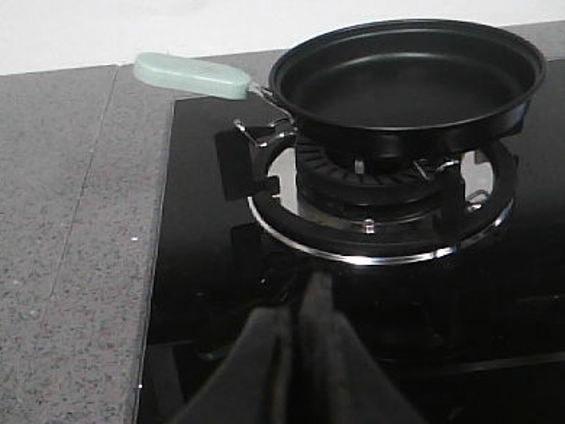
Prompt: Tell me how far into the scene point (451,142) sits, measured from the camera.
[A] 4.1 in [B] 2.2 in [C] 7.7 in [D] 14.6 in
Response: [D]

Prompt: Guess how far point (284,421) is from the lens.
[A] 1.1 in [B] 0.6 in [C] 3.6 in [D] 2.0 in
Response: [C]

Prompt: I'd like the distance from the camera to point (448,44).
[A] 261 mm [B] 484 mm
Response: [B]

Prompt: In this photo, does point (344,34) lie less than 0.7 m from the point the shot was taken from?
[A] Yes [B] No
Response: [A]

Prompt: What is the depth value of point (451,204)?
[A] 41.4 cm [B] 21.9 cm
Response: [A]

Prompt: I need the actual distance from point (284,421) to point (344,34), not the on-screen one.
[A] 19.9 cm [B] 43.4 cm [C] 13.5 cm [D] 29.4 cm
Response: [B]

